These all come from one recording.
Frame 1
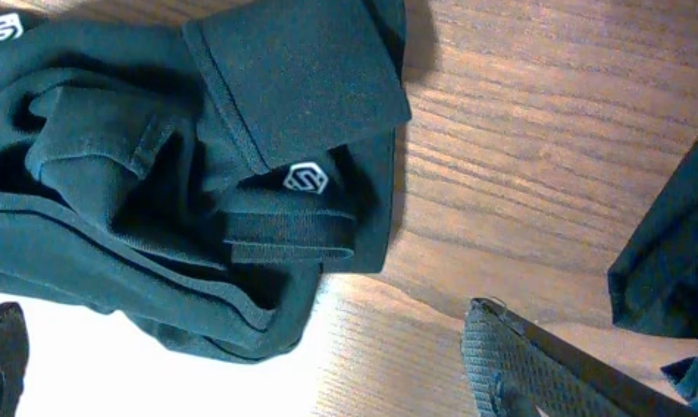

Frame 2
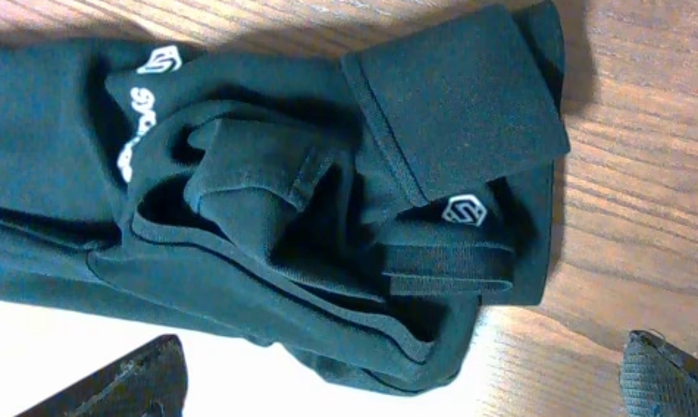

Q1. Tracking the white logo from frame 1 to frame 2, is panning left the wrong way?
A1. Yes.

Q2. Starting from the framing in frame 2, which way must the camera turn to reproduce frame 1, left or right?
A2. Right.

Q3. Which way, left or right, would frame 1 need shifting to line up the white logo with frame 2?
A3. Right.

